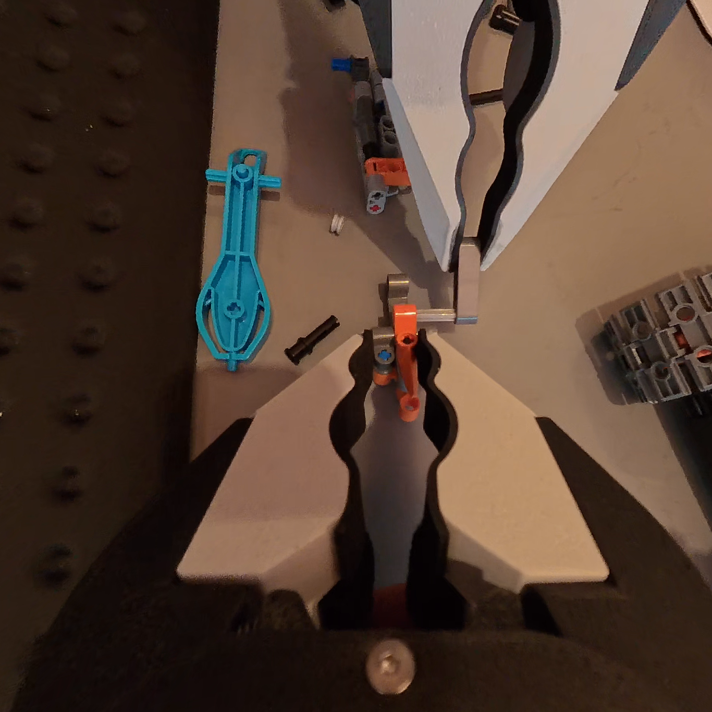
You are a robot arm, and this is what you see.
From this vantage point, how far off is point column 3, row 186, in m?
0.155 m
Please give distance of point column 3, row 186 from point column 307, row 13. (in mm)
161 mm
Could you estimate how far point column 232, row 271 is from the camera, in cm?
16.8 cm
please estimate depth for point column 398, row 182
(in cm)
18.2 cm
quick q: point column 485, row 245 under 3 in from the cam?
no
